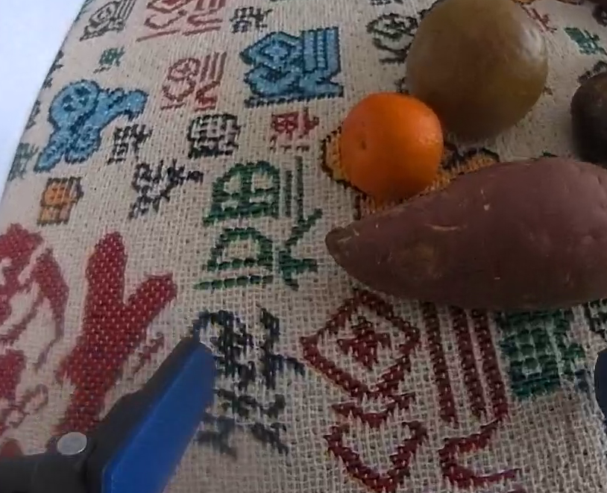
The distance from the camera to pixel (438, 318) is 12.5 cm.
Between pixel (308, 414) and pixel (256, 291), the object deeper in the scene is pixel (256, 291).
The z-distance from the camera to pixel (369, 400) is 11.8 cm.
